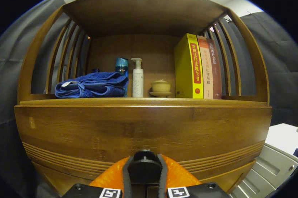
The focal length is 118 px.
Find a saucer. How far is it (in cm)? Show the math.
Location: (161, 93)
Opposite edges: (150, 93), (170, 94)
Size in pixels = √((170 − 150)² + (94 − 93)²) = 20 px
Actual size ≈ 7.6 cm
Depth = focal length × actual size ÷ size in pixels = 118 × 7.6 ÷ 20 = 44.8 cm
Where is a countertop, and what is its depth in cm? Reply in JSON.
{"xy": [142, 101], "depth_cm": 13.7}
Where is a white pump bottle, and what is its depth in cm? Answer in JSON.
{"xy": [137, 78], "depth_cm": 46.5}
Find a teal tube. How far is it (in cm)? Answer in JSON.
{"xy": [122, 67], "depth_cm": 43.4}
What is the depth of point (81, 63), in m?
0.425
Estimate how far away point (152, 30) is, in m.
0.447
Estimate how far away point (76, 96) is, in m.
0.245
